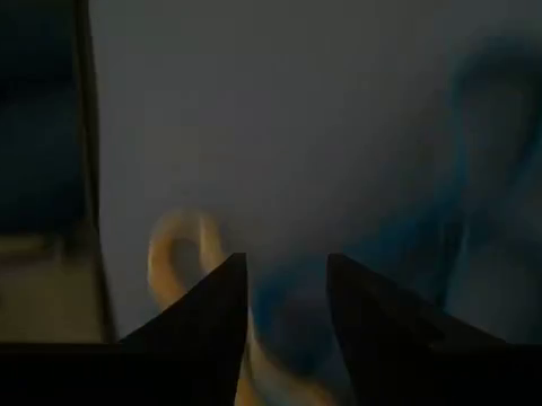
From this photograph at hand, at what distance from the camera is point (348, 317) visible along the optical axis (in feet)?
0.293

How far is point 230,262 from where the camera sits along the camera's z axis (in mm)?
95

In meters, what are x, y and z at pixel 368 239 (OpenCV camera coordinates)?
(0.043, 0.016, 0.164)

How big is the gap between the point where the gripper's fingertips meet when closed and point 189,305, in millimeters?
45

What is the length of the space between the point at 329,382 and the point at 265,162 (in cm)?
10.5

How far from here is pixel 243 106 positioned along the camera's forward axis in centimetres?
18.5

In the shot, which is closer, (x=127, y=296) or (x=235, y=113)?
(x=235, y=113)

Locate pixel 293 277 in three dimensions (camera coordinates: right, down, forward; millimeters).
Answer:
(10, 36, 178)

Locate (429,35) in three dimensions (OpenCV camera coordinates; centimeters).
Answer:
(6.4, -6.8, 15.2)

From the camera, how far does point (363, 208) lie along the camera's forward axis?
6.47 inches

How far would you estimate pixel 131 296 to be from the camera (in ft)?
0.715

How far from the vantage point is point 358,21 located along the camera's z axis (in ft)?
0.532

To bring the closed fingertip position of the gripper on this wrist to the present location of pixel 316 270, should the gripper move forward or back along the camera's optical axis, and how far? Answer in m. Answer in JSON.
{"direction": "forward", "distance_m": 0.064}

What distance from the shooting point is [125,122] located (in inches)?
8.46

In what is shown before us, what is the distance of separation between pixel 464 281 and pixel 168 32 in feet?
0.623

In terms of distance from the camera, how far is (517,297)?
0.470 feet

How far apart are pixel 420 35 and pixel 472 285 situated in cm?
10.4

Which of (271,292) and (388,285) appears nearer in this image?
(388,285)

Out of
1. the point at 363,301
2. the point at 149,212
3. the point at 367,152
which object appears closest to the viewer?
the point at 363,301

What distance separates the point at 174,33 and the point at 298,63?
76 millimetres

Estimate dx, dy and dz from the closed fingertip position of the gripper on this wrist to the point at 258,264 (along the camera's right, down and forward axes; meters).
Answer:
(-0.013, 0.012, 0.076)

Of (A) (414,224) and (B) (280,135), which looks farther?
(B) (280,135)

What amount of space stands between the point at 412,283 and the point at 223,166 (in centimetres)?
10.5

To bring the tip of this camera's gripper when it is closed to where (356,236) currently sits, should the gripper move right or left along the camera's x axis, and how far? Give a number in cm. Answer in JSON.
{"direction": "right", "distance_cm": 3.2}

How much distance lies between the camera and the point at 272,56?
0.584 feet

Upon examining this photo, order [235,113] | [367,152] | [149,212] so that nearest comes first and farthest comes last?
[367,152]
[235,113]
[149,212]
